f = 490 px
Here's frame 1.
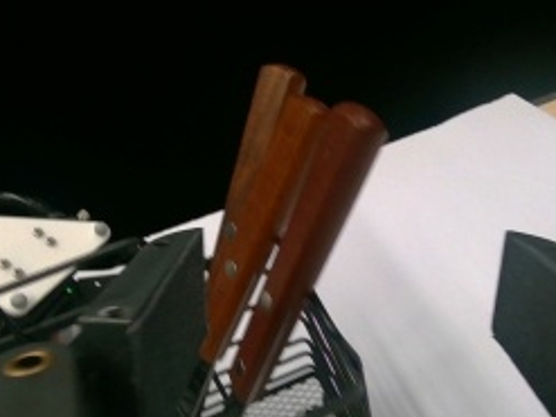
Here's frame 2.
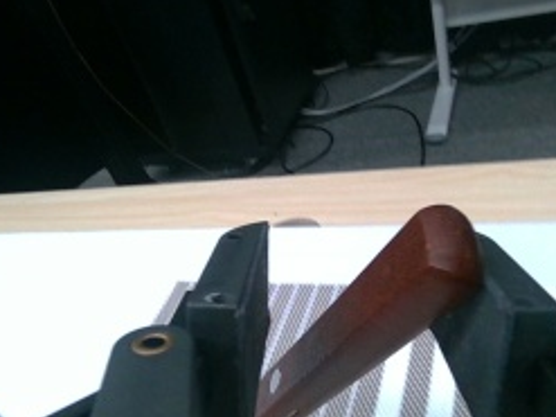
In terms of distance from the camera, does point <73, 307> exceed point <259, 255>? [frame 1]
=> yes
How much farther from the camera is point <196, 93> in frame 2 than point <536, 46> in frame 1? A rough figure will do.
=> 37 cm
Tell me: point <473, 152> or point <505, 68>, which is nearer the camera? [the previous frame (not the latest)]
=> point <473, 152>
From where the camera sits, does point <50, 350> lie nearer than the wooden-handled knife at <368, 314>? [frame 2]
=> no
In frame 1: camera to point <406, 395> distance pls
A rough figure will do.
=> about 27 cm
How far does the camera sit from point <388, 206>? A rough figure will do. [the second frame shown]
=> about 36 cm
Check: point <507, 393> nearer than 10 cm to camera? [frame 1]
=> no
